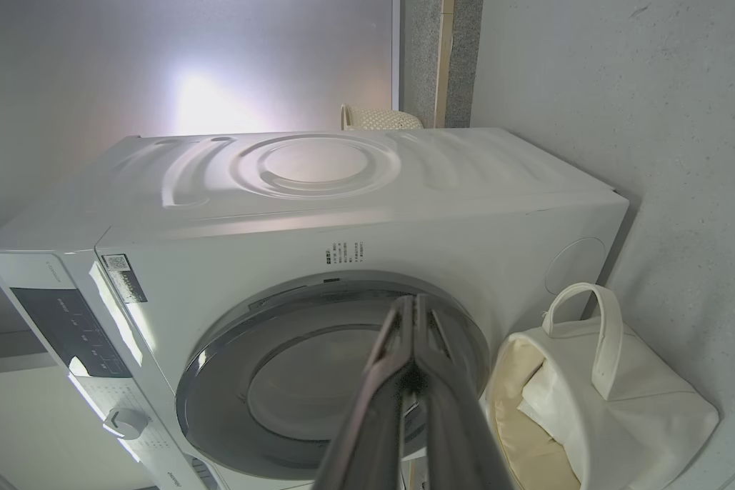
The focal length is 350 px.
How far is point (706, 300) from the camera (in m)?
0.42
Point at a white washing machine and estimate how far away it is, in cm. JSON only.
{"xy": [203, 272], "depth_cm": 36.7}
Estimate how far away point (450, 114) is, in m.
0.89
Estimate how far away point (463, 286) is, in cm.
47.6
